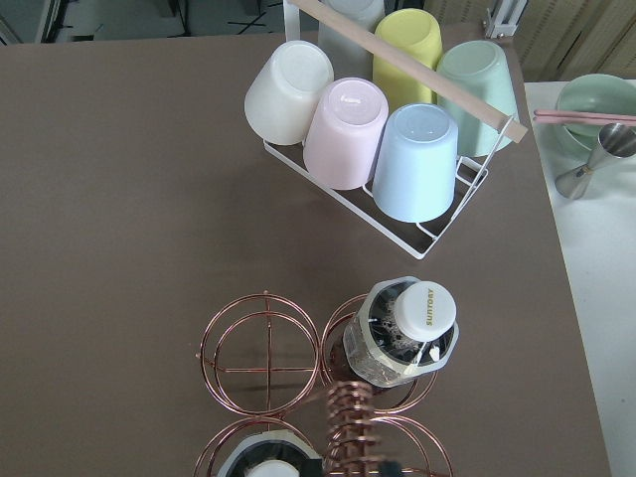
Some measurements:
How far is it from the surface at (528,258) over to the surface at (570,393)?
Options: 5.4in | 10.0in
5.4in
What's the camera depth reading for the surface at (524,351)?
Options: 6.0in | 8.7in | 12.6in | 18.1in
18.1in
If I'm looking through this camera, how far away is the surface at (36,329)?
Options: 11.8in | 7.5in | 18.7in
18.7in
What's the straight distance from the surface at (36,329) over to the surface at (456,281)?
Options: 17.3in | 34.9in
17.3in
Say the depth of the surface at (456,281).
Options: 10.2in | 5.4in | 2.9in | 19.2in
19.2in
